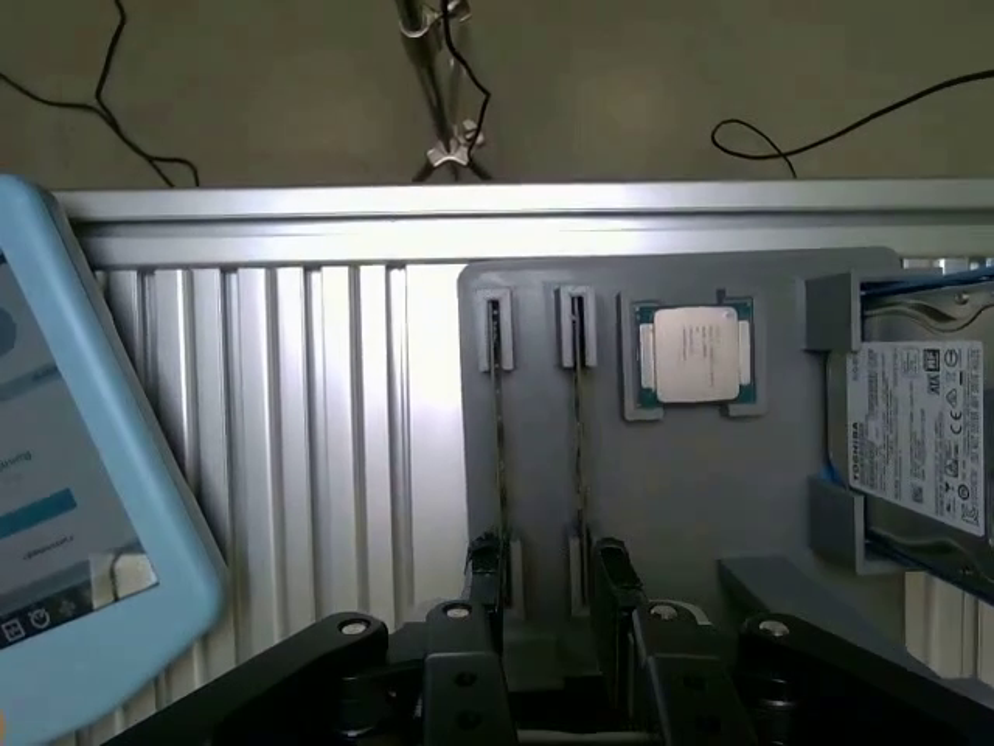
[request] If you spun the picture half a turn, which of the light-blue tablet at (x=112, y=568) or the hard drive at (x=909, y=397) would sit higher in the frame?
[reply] the light-blue tablet
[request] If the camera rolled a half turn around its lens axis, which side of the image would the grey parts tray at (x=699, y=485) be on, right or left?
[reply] left
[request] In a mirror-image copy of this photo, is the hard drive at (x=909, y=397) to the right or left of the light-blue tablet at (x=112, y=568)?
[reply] left
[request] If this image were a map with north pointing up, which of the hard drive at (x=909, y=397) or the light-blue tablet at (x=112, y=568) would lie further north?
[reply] the hard drive
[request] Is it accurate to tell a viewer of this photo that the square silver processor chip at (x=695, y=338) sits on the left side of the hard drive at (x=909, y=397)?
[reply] yes
